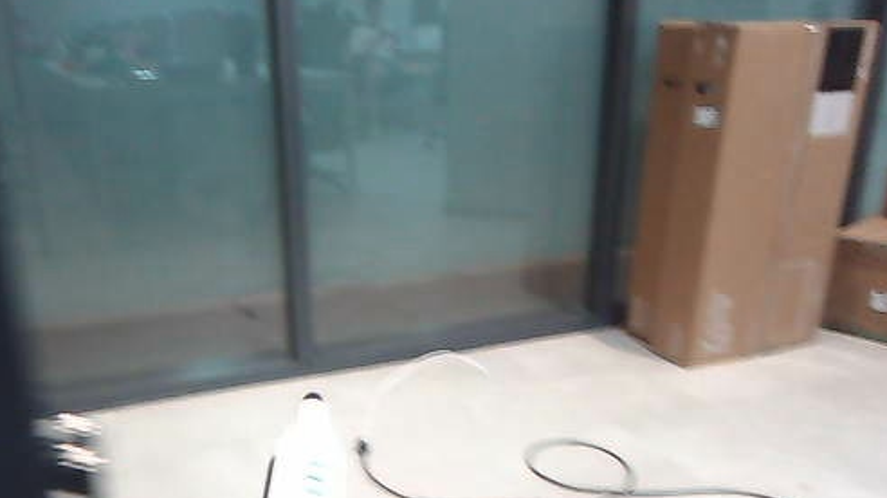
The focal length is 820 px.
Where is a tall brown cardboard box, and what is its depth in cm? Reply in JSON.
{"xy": [741, 174], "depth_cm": 237.0}
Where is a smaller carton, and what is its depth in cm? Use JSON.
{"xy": [873, 280], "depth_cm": 268.4}
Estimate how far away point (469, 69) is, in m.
2.29
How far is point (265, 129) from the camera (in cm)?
212.6
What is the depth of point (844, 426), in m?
2.22
